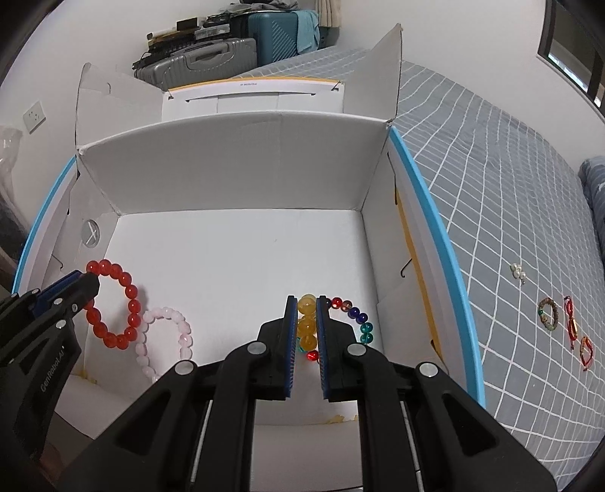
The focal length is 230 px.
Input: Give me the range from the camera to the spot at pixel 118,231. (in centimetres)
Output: 22.9 cm
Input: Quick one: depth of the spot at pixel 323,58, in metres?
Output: 0.730 m
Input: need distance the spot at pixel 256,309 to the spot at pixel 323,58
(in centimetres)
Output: 99.3 cm
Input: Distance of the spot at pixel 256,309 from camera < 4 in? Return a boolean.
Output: False
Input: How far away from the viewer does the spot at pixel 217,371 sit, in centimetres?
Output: 6.8 cm
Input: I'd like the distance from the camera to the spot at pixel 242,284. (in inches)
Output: 8.3 in
